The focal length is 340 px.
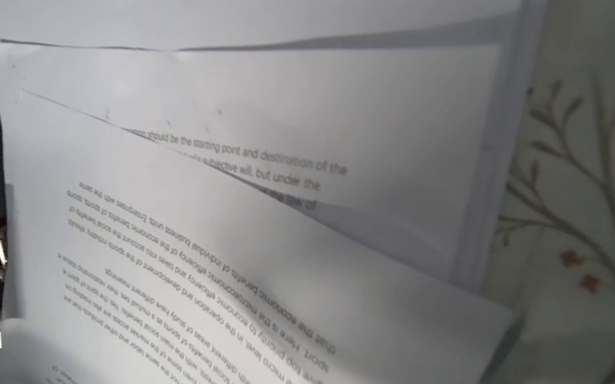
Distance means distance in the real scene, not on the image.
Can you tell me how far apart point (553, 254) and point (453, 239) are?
0.073ft

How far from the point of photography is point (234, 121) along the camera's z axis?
117 mm

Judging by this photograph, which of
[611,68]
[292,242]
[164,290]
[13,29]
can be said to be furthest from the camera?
[13,29]

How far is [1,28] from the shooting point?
0.550 ft

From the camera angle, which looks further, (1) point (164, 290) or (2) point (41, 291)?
(2) point (41, 291)

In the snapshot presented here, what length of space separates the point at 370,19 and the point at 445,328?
0.272 feet

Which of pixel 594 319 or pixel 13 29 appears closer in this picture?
pixel 594 319

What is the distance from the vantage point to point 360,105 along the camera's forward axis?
0.10 meters

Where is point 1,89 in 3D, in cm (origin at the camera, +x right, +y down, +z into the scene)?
(-16.0, -5.0, 16.9)

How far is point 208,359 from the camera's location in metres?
0.13

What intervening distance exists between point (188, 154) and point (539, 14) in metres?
0.11

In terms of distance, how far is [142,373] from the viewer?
0.14 metres

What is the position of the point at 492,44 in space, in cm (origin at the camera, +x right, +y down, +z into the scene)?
(4.4, -3.3, 9.1)

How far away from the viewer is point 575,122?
0.09 meters

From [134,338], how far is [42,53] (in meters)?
0.13

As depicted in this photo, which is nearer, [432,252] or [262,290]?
[432,252]

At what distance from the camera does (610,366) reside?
0.09 meters

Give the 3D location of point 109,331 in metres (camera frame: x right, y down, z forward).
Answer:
(-0.094, 0.062, 0.151)

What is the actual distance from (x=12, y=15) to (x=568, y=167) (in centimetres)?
23.3

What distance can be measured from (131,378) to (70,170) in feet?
0.31

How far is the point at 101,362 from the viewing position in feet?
0.51

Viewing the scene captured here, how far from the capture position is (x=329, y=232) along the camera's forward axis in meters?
0.11

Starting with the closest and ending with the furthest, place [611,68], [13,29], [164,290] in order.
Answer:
[611,68], [164,290], [13,29]
